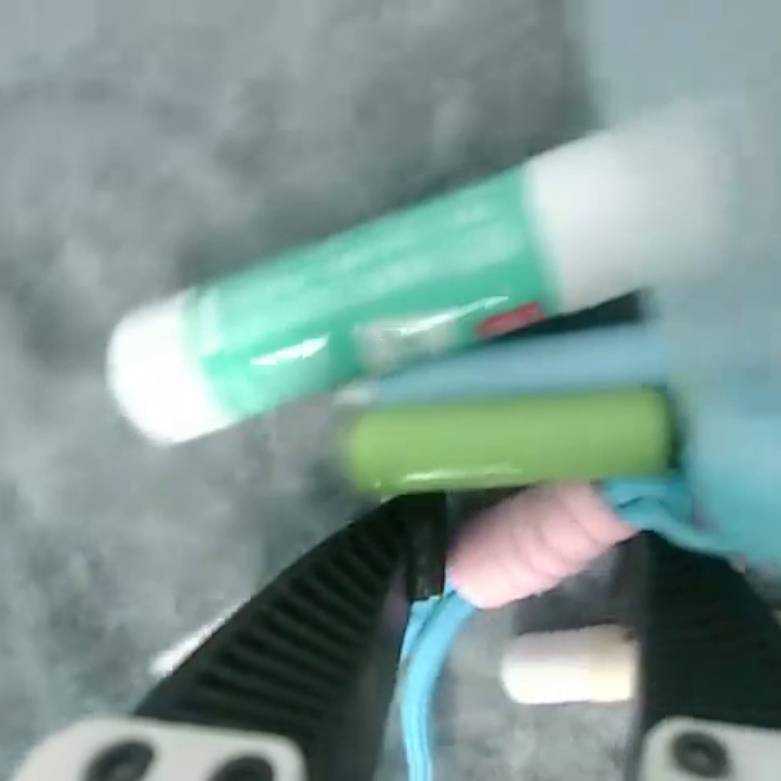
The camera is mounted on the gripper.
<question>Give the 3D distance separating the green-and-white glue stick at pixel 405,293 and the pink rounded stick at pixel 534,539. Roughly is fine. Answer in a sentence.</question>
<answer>I get 5 centimetres.</answer>
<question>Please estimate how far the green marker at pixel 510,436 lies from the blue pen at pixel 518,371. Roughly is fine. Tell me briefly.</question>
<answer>Estimated: 1 centimetre.</answer>
